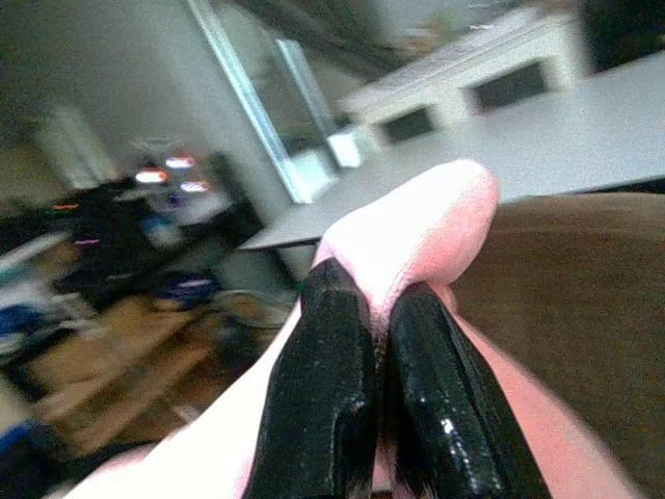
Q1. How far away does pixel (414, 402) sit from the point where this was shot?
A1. The camera sees pixel (414, 402) at a depth of 6.2 cm.

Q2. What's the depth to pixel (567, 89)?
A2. Pixel (567, 89) sits 100.9 cm from the camera.

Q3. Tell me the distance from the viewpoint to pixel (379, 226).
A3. The camera sees pixel (379, 226) at a depth of 9.2 cm.

